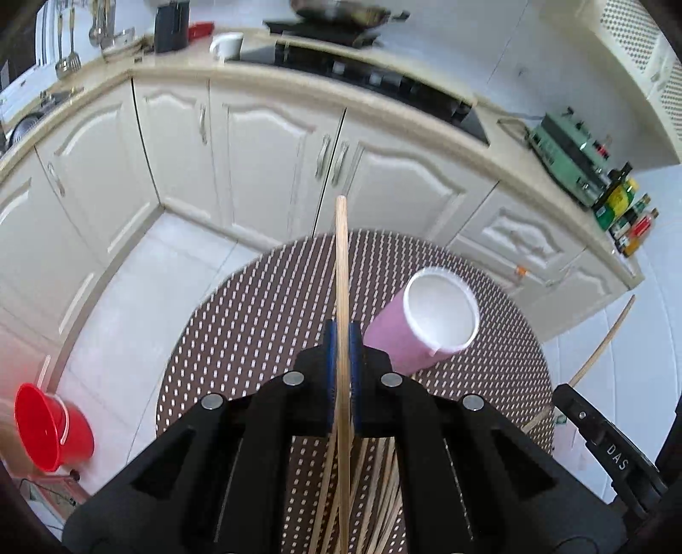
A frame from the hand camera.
Input: Give a pixel on the round desk, and its distance along the optical axis in centimetres. Answer in JSON.
Output: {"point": [255, 323], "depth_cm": 27.8}
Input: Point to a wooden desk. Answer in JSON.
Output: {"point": null}
Input: Where along the depth axis is the spot at pixel <428, 191>, counting from the camera in centimetres? Answer in JSON.
Output: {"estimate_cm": 63.2}
